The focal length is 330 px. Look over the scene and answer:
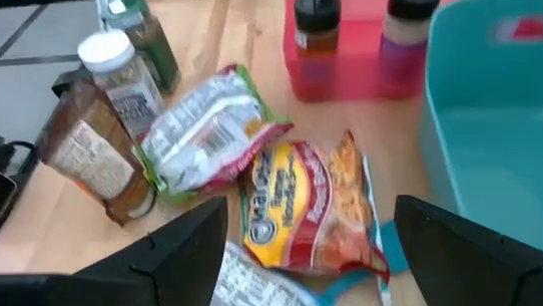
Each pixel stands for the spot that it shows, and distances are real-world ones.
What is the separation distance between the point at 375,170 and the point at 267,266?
5.55 inches

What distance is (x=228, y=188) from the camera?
310mm

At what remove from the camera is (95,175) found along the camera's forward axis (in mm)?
245

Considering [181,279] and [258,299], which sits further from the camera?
[258,299]

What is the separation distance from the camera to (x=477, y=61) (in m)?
0.290

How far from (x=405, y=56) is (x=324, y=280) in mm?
218

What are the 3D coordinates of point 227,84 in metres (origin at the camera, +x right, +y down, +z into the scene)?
(-0.043, -0.067, 0.319)

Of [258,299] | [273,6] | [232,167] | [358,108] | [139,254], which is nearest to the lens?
[139,254]

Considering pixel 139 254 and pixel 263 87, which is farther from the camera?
pixel 263 87

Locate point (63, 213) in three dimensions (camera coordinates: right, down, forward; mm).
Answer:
(-201, 58, 316)

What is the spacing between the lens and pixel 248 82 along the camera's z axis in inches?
12.89

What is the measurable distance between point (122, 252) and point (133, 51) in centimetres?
27.7

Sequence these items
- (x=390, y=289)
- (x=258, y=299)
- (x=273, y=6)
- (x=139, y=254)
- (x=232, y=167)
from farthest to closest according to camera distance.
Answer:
(x=273, y=6) → (x=232, y=167) → (x=390, y=289) → (x=258, y=299) → (x=139, y=254)

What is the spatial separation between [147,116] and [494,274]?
32.6 centimetres

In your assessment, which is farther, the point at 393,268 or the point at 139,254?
the point at 393,268

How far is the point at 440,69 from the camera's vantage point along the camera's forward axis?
289 mm

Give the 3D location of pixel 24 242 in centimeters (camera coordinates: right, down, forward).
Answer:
(-22.8, 8.2, 30.2)

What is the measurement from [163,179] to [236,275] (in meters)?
0.120

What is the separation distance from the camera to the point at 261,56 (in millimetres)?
434

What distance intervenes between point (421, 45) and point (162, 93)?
0.956 feet

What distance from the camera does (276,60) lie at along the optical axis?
42.4 cm

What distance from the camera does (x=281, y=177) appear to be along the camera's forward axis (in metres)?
0.260

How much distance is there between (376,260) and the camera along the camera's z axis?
222 mm
